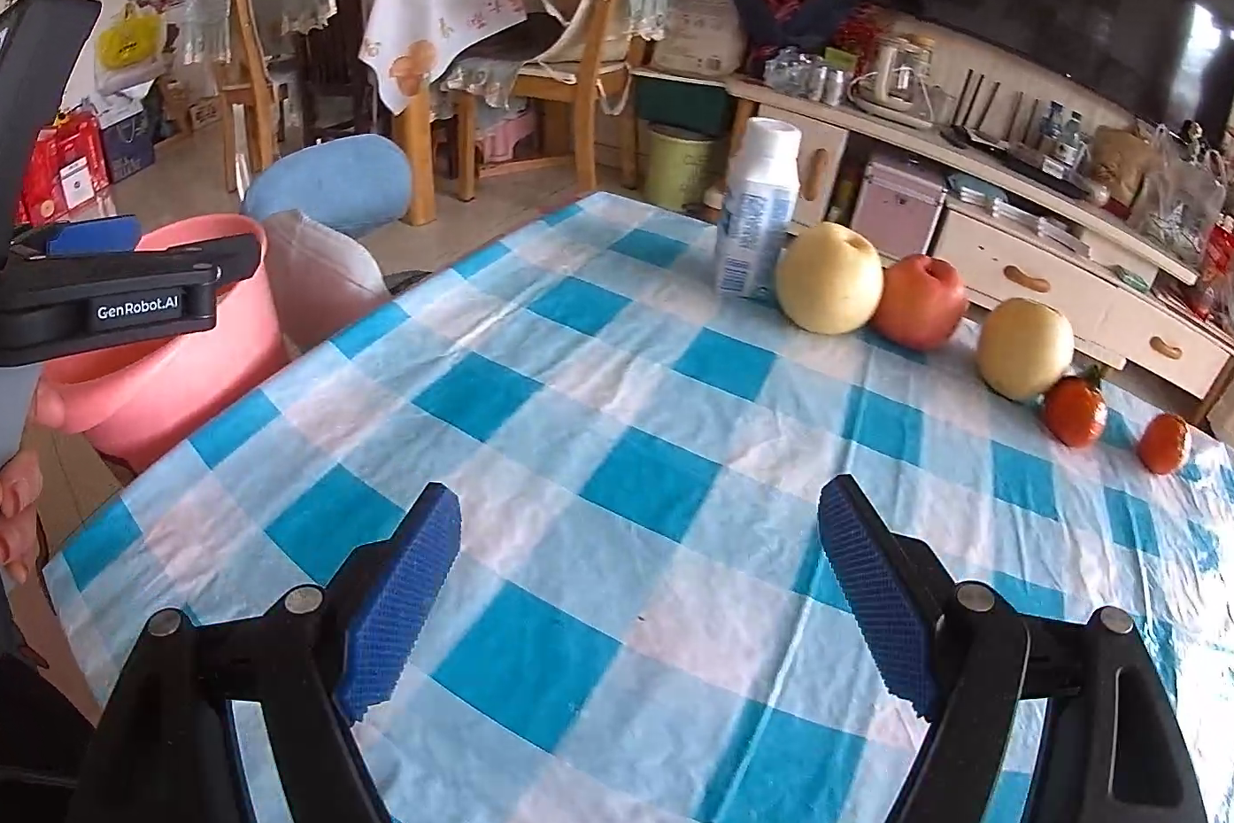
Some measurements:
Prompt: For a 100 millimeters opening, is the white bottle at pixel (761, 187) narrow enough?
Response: Yes

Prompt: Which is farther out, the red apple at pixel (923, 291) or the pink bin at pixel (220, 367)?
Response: red apple

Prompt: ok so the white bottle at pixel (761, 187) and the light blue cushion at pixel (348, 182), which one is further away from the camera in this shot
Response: light blue cushion

